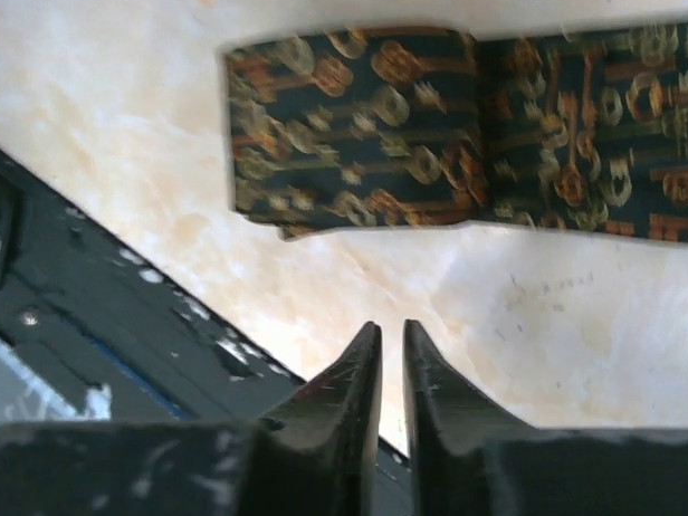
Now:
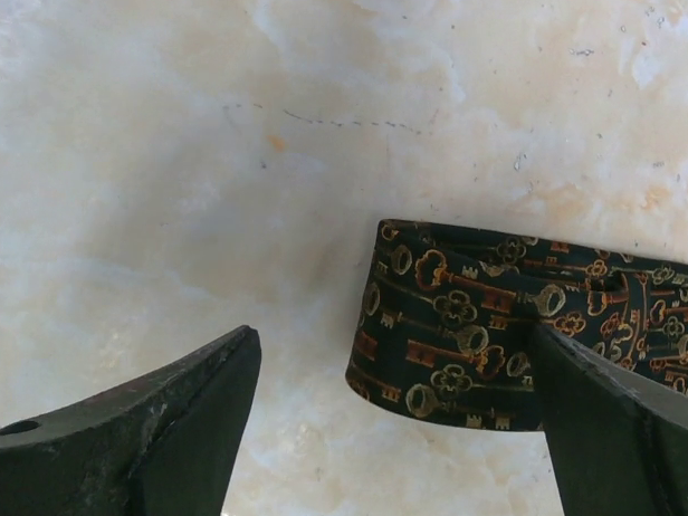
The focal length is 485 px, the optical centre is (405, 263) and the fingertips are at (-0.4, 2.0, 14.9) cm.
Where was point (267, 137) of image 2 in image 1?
out of view
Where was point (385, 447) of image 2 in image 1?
[324, 269]
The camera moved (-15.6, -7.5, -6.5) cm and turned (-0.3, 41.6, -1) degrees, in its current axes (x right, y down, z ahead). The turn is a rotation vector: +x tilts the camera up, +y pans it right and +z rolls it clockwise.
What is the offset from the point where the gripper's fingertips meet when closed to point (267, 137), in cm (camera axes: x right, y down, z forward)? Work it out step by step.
In image 1: out of view, so can't triangulate
Depth ~ 16.2 cm
Right of the camera = (x - centre x) * depth / focal length = (267 - 405) * 16.2 / 485 = -4.6 cm
Down from the camera = (y - centre y) * depth / focal length = (137 - 263) * 16.2 / 485 = -4.2 cm
Offset = (right, down, depth) - fingertips = (-4.6, -4.2, 16.2) - (-0.4, 2.0, 14.9) = (-4.2, -6.2, 1.3) cm
If I closed now, would that point be between the fingertips? no
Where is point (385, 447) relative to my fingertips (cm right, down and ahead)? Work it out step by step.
In image 1: (324, 269)
Lens distortion: small
Without the rotation = (324, 269) rotated by (0.3, -41.6, 1) degrees = (-196, 262)
Parallax in x = -196 - 385 = -581 px
Pixels from centre = -196 - 405 = -601 px
Depth = (focal length * move right - pixels from centre * move ahead) / parallax = (485 * (-15.6) - (-601) * (-6.5)) / (-581) = (-7566 - 3906.5) / (-581) = -11472.5 / (-581) = 19.7 cm
Right of the camera = (x - centre x) * depth / focal length = (385 - 405) * 19.7 / 485 = -0.8 cm
Down from the camera = (y - centre y) * depth / focal length = (447 - 263) * 19.7 / 485 = 7.5 cm
Offset = (right, down, depth) - fingertips = (-0.8, 7.5, 19.7) - (-0.4, 2.0, 14.9) = (-0.4, 5.5, 4.8) cm
If I closed now, would that point be between the fingertips? no
